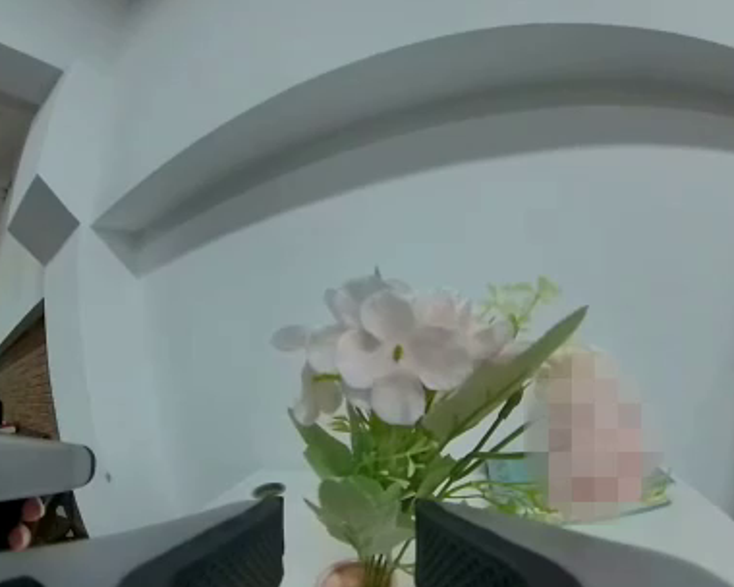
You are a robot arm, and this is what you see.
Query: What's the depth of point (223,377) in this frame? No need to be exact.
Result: 64 centimetres or so.
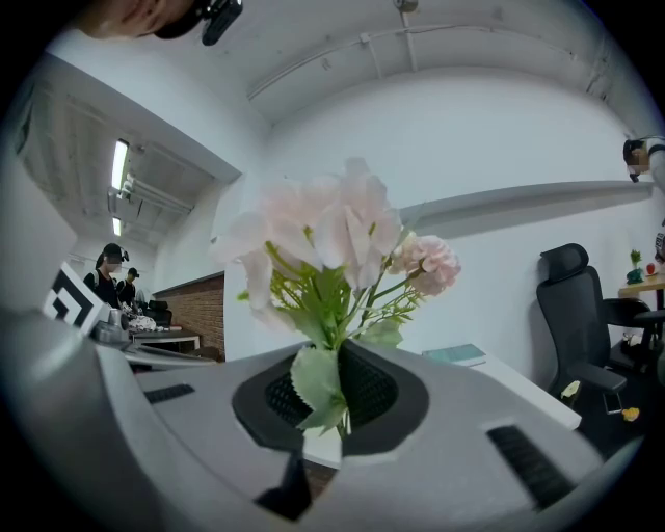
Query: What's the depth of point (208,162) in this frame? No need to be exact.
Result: 95 centimetres or so.
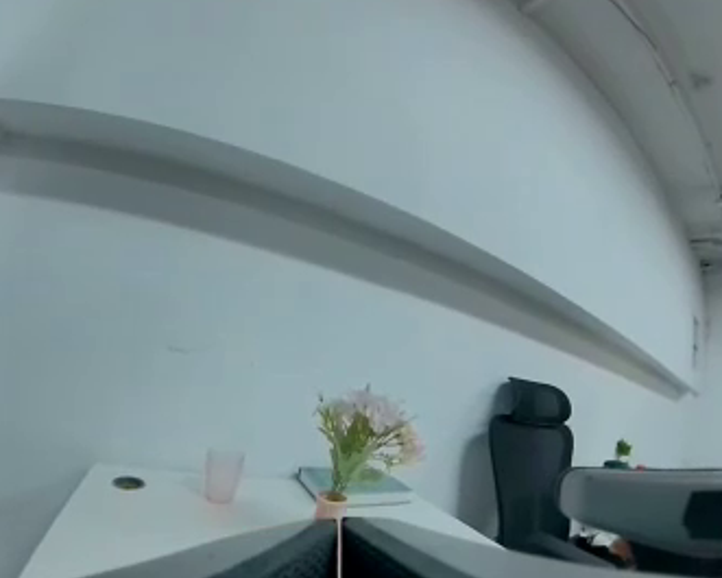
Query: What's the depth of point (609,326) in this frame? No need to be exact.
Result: 142 centimetres or so.
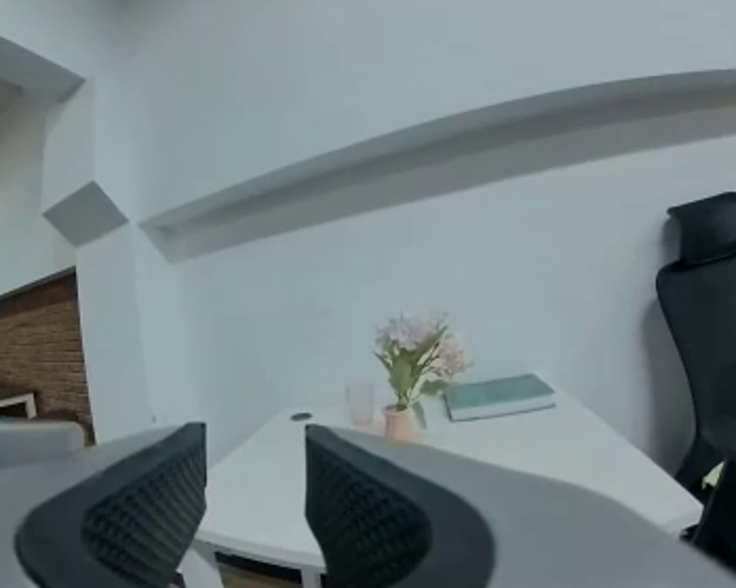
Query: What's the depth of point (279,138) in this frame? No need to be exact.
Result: 85 centimetres or so.
